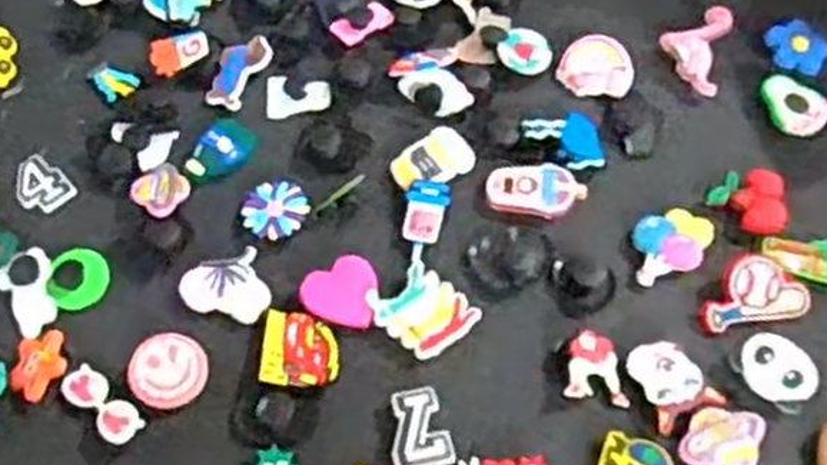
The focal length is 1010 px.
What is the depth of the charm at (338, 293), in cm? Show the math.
Opposite edges: (297, 293), (378, 293)
Physical size ≈ 2.9 cm
Size in pixels = 378 - 297 = 81 px
Depth = focal length * physical size / size in pixels = 1010 * 2.9 / 81 = 36.2 cm
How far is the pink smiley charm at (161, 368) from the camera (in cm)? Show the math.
Opposite edges: (125, 373), (209, 373)
Physical size ≈ 2.9 cm
Size in pixels = 209 - 125 = 84 px
Depth = focal length * physical size / size in pixels = 1010 * 2.9 / 84 = 34.9 cm
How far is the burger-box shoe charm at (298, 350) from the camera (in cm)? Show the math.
Opposite edges: (258, 351), (339, 351)
Physical size ≈ 2.8 cm
Size in pixels = 339 - 258 = 81 px
Depth = focal length * physical size / size in pixels = 1010 * 2.8 / 81 = 34.9 cm
